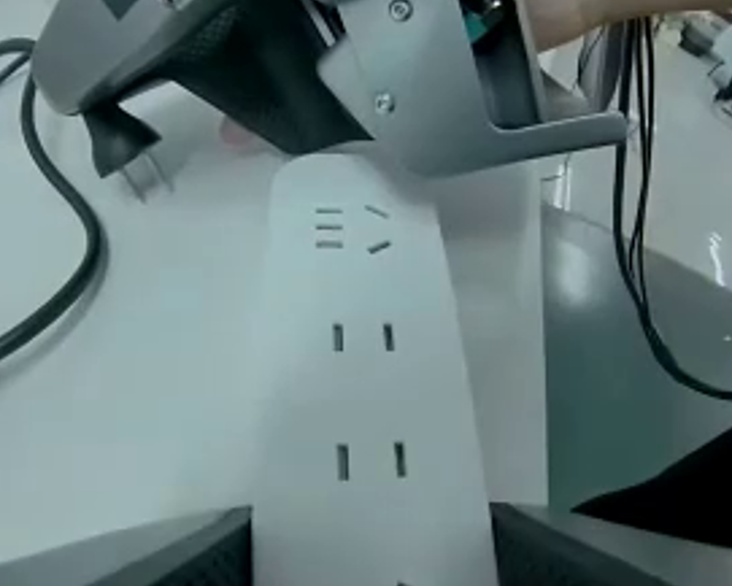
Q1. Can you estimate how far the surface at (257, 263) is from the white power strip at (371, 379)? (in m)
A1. Around 0.068 m.

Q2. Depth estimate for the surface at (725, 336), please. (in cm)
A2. Approximately 113.4 cm.

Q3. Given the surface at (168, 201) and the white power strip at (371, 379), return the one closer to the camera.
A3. Going with the white power strip at (371, 379).

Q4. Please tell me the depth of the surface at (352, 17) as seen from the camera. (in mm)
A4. Roughly 87 mm from the viewpoint.

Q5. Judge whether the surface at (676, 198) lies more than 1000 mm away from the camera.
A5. Yes

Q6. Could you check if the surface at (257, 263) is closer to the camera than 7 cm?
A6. No

